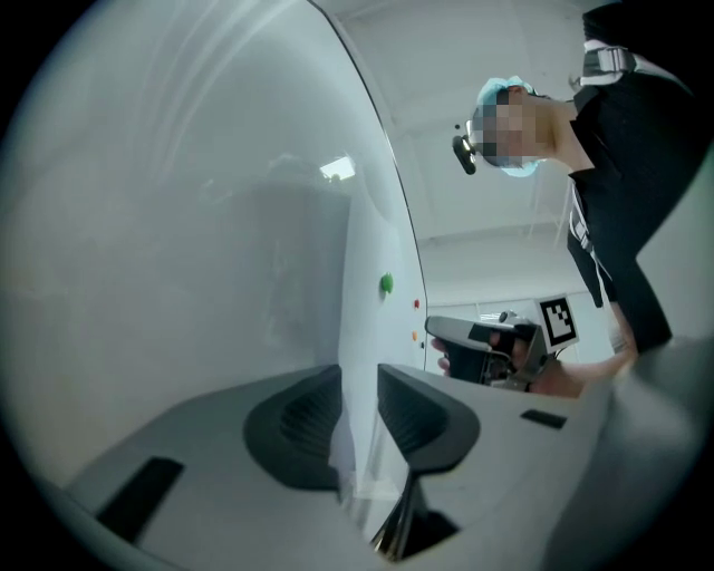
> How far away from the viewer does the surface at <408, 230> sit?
From the viewpoint of this photo, the surface at <408, 230> is 494 mm away.
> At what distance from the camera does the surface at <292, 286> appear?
From the viewpoint of this photo, the surface at <292, 286> is 87 mm away.
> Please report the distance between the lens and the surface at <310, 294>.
In camera coordinates, the surface at <310, 294> has a depth of 99 mm.
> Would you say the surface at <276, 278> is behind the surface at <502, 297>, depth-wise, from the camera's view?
no
